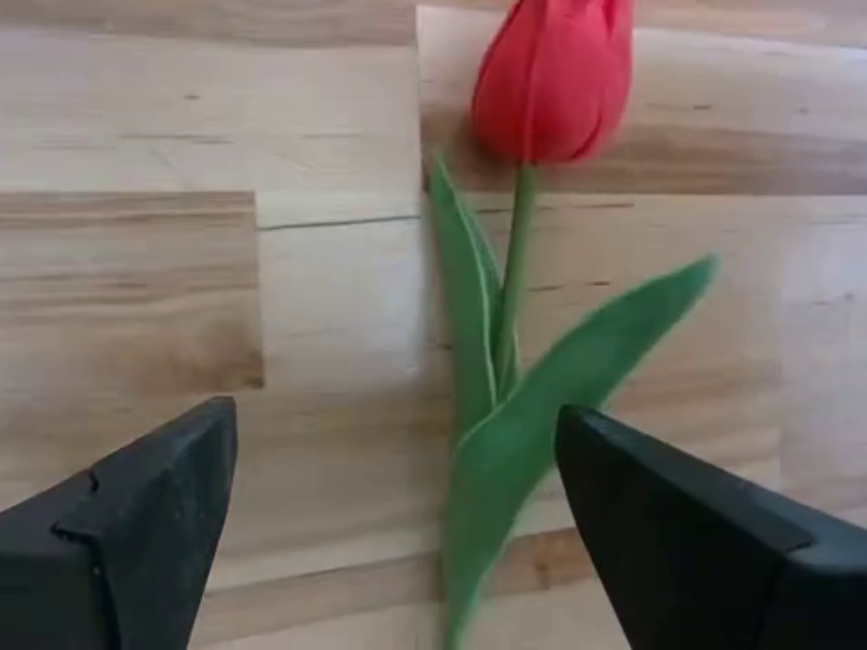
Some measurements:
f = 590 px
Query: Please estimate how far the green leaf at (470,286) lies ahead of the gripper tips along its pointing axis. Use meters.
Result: roughly 0.039 m
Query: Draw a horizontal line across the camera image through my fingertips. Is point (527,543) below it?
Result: yes
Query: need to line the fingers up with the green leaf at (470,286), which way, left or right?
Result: right
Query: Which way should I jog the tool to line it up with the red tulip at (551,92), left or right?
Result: right
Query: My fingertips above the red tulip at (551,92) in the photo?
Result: no
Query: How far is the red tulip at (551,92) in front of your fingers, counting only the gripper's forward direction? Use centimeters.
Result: roughly 3.6 cm
